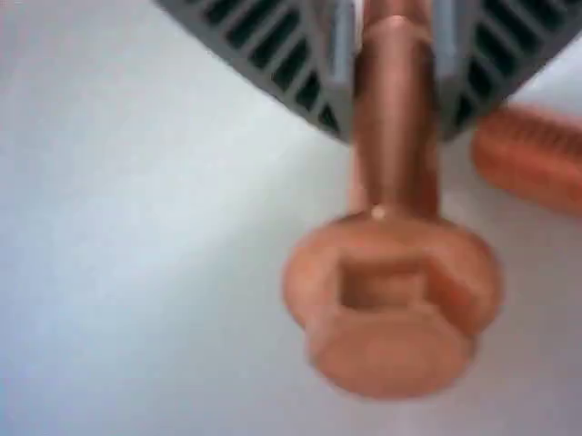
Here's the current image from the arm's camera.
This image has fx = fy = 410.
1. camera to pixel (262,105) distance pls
Roughly 123 mm.
